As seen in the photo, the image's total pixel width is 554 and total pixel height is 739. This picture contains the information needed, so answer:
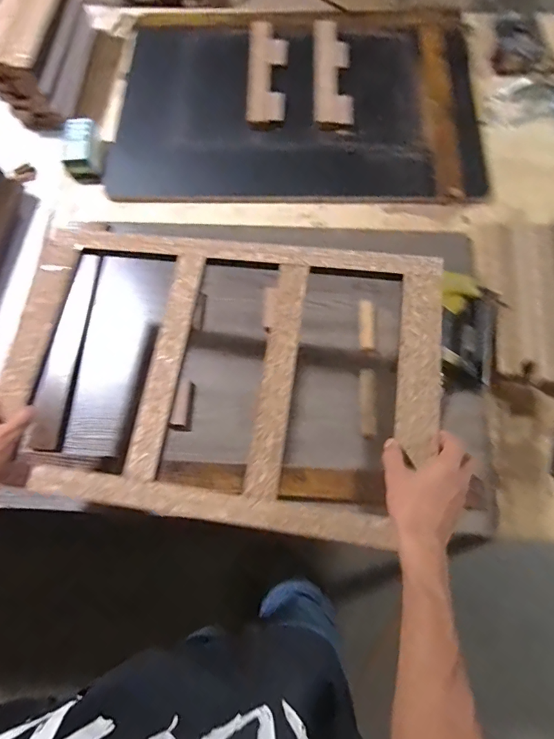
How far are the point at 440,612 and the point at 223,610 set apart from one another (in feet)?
2.011

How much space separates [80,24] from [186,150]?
1.281ft

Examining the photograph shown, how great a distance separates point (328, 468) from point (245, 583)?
38.6 cm

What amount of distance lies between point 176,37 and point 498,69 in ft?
2.415

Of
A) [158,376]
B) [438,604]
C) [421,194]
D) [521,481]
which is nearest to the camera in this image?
[438,604]

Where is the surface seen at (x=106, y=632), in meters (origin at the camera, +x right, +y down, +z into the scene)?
(-0.330, 0.510, 0.817)

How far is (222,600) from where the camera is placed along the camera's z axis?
86.6 cm

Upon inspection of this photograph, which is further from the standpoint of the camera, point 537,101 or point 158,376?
point 537,101

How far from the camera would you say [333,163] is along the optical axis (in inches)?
35.16

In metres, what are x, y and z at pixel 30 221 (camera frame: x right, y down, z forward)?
(-0.505, -0.302, 0.862)

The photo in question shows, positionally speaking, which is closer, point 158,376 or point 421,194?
point 158,376

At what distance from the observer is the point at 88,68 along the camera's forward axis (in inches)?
37.50

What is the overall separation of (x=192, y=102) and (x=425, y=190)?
55.7cm

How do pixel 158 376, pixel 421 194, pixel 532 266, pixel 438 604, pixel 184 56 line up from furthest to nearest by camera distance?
pixel 184 56 > pixel 421 194 > pixel 532 266 > pixel 158 376 > pixel 438 604

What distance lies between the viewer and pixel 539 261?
773 millimetres

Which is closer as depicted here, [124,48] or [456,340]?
[456,340]

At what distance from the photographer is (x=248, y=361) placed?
755mm

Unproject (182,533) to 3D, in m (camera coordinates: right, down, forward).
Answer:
(-0.203, 0.351, 0.903)

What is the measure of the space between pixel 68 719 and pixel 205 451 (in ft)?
1.438

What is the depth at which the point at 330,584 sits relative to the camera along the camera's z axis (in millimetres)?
1294

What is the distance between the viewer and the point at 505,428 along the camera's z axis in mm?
706

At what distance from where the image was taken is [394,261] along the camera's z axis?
0.576 m

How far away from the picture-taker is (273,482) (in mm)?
494
